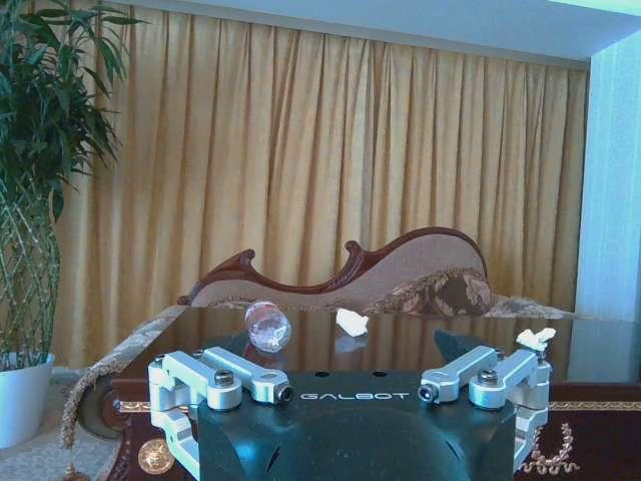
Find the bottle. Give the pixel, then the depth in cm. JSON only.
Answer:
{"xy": [269, 325], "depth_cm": 60.7}

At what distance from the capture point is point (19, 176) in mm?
1745

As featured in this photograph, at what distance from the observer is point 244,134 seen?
102.52 inches

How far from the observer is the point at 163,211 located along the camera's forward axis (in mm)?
2525

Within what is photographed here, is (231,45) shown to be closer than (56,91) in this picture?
No

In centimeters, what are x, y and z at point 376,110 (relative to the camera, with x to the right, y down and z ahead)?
(37.0, -94.4, 276.4)

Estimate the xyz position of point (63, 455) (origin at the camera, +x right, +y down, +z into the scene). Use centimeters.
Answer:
(-110.9, 89.6, 167.0)

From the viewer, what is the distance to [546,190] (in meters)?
2.994

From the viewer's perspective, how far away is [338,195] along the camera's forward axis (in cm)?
267.9

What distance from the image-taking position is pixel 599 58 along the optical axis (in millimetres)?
2492

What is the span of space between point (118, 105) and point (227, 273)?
1347 mm

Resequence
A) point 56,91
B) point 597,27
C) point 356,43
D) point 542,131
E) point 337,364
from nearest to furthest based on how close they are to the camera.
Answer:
point 337,364
point 56,91
point 597,27
point 356,43
point 542,131

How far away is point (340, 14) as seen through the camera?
2330 mm

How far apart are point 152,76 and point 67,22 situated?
62.0 centimetres

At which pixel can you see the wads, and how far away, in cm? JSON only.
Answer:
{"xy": [352, 321], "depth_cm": 76.1}

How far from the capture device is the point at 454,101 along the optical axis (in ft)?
9.338

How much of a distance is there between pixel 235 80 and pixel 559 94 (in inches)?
94.96

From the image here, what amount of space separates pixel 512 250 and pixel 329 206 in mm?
1412
